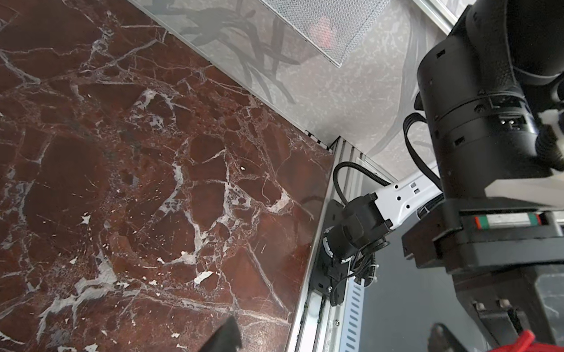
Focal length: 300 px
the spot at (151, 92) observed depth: 0.577 m
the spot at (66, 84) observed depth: 0.510 m
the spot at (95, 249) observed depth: 0.413 m
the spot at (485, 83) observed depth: 0.150 m
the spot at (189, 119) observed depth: 0.588 m
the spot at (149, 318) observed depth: 0.398 m
